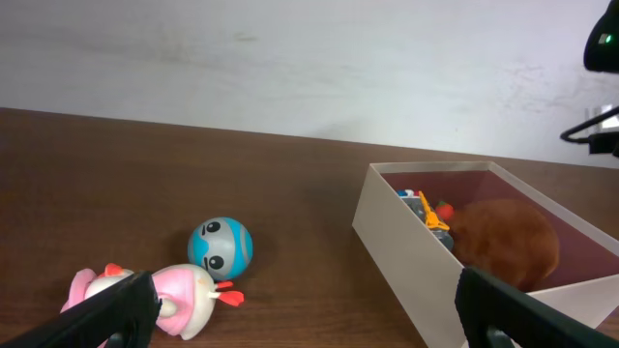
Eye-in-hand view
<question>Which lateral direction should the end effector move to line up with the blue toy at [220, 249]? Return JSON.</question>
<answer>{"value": "left"}</answer>
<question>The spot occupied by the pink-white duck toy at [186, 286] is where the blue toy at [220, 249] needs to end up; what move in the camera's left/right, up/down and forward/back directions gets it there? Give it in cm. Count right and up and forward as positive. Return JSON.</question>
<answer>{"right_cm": -1.5, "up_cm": -1.9, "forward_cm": -3.6}</answer>
